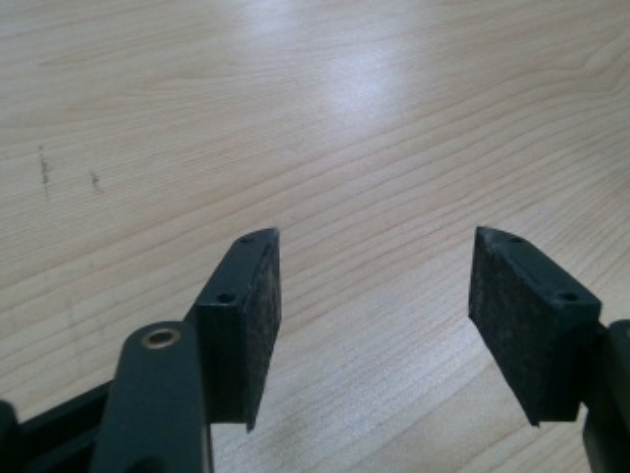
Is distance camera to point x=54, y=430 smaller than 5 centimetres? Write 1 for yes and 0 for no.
0
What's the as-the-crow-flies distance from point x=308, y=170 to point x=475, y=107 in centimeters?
10.7 centimetres
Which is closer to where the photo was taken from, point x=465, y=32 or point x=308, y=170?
Point x=308, y=170
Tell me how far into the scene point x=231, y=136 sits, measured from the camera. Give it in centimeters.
22.5 centimetres
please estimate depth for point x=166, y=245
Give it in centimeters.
18.3 centimetres
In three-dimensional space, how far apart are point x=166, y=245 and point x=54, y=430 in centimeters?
12.4 centimetres
